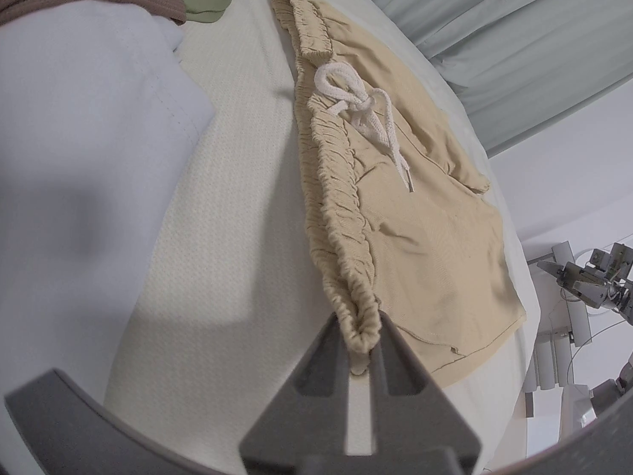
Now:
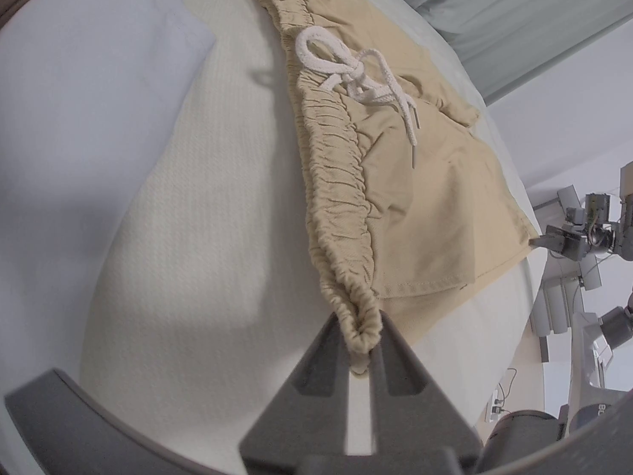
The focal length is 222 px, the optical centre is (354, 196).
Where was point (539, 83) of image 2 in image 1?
[542, 139]
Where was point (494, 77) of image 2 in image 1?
[499, 130]
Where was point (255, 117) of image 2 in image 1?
[256, 233]
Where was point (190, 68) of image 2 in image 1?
[172, 166]
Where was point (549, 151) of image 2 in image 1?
[547, 207]
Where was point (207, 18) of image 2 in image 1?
[210, 72]
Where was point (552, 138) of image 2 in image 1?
[551, 194]
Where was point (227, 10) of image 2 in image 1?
[236, 61]
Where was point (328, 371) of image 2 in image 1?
on the gripper
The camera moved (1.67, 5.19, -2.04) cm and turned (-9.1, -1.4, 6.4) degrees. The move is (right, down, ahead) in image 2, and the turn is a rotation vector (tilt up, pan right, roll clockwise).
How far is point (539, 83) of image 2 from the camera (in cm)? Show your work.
Same point in image 1: (542, 139)
Lens distortion: too large to triangulate
Depth ≈ 148.9 cm
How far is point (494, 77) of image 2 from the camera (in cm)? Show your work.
Same point in image 1: (499, 130)
Lens distortion: too large to triangulate
Depth ≈ 156.0 cm
